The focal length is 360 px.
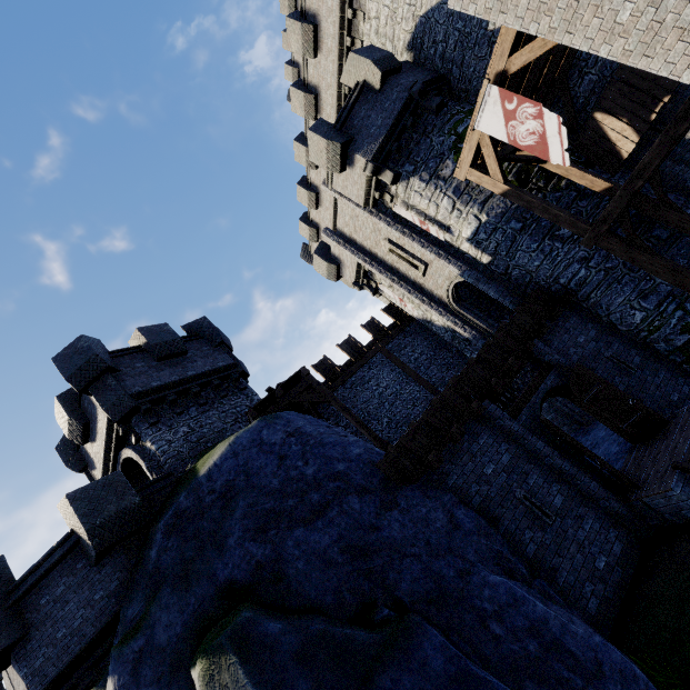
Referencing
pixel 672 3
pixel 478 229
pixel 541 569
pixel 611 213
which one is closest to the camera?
pixel 672 3

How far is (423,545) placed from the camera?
290 inches

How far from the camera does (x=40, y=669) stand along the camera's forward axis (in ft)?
28.1

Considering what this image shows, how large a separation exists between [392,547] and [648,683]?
4.28 meters

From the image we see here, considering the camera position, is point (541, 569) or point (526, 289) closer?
point (541, 569)

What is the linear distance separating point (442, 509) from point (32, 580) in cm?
1053

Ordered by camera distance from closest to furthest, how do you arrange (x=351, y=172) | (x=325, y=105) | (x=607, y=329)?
(x=607, y=329) < (x=351, y=172) < (x=325, y=105)

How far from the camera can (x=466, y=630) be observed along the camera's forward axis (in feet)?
19.8

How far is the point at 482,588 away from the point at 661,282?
35.6ft

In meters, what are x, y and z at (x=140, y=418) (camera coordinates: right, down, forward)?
(-7.42, 2.66, 13.00)

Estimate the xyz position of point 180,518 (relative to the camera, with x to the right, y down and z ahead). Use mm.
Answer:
(-4280, 4515, 9309)

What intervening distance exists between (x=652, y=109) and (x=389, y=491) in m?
13.6

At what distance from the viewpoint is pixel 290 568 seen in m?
7.37

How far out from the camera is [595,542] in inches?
329

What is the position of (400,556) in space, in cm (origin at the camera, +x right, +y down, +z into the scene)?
(112, 425, 715)

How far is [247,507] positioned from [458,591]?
16.5 ft

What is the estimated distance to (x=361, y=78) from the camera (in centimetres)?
1501

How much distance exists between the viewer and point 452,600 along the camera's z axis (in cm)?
642

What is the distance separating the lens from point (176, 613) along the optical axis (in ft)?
23.9

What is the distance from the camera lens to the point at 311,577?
7.10 m

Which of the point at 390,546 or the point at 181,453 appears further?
the point at 181,453

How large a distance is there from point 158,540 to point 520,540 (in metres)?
8.85

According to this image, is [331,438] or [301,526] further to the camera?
[331,438]
